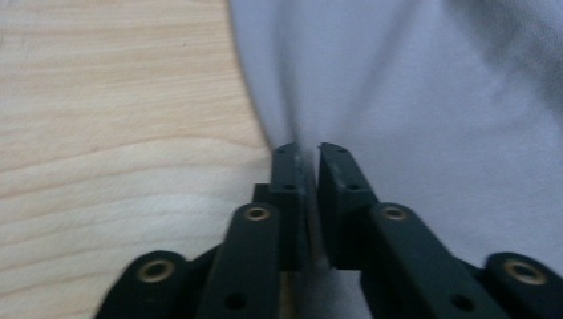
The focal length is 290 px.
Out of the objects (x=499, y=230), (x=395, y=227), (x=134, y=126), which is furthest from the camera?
(x=134, y=126)

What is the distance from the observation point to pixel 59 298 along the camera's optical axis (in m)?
0.091

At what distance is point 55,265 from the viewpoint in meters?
0.096

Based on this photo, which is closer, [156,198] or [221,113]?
[156,198]

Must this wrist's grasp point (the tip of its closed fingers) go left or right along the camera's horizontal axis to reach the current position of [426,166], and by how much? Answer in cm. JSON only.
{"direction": "right", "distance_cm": 4.6}

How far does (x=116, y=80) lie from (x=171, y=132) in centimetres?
4.3

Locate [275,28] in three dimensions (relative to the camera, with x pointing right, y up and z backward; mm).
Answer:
(-3, 65, -143)

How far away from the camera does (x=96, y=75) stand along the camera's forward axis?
13.7 cm

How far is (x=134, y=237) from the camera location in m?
0.102

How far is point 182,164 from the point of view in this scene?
4.60 inches

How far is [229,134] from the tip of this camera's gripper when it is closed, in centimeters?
3.9

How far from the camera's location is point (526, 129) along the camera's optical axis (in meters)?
0.128

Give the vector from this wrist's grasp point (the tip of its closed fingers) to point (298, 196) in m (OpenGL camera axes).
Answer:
(-0.005, -0.002, 0.036)

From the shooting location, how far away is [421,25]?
16.3 centimetres

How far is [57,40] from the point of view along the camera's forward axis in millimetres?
147

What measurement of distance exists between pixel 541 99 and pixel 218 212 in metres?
0.164

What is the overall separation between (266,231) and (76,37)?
0.155 m

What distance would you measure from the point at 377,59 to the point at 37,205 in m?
0.156

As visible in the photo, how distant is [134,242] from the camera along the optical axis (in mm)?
101

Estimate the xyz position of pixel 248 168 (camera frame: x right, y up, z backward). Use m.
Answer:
(-0.013, -0.003, -0.118)

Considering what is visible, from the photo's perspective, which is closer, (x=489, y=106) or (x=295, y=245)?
(x=295, y=245)

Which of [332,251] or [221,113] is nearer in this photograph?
[332,251]

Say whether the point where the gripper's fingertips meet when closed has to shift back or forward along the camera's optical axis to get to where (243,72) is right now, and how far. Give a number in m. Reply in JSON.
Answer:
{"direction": "forward", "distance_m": 0.019}

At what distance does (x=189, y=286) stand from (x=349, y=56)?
0.122m

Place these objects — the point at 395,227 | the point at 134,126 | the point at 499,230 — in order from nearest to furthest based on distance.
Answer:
the point at 395,227, the point at 499,230, the point at 134,126

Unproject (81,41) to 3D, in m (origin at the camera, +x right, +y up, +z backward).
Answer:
(-0.103, 0.061, -0.147)
